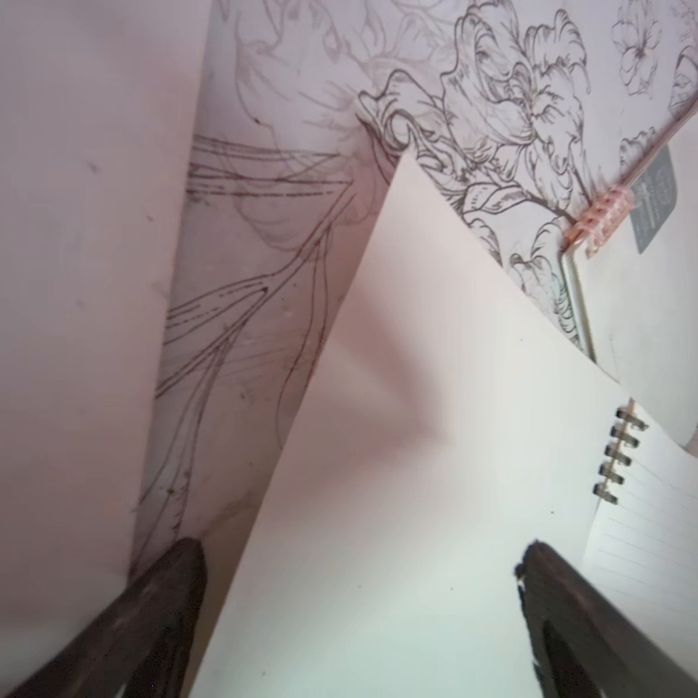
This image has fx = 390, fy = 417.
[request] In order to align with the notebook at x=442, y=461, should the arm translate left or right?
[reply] That's right.
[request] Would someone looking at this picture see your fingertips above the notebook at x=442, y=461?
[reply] No.
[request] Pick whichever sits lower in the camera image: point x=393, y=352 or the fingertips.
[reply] The fingertips are lower in the camera image.
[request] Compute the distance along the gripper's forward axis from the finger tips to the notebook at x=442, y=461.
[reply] Around 4.5 cm forward.
